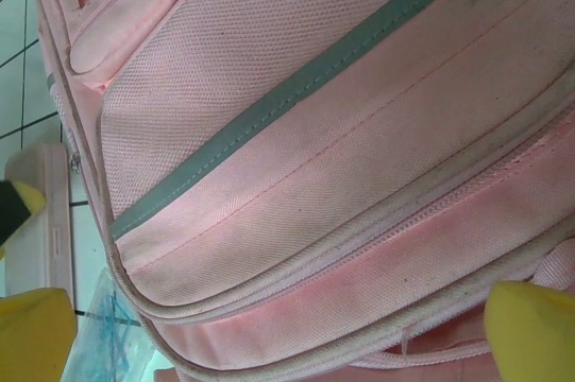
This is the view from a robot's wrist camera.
Q: Gripper-to-packet at (x=109, y=361) alignment offset, please.
Options: left 0.135 m, up 0.239 m | right 0.135 m, down 0.239 m | right 0.135 m, up 0.239 m | left 0.135 m, down 0.239 m
A: left 0.135 m, down 0.239 m
Q: how far the case at (x=40, y=223) from gripper fingers
Options: 0.373 m | 0.785 m | 0.178 m
A: 0.373 m
Q: How far from the camera would you say the packet at (x=109, y=361) is?
Options: 0.349 m | 0.695 m
A: 0.349 m
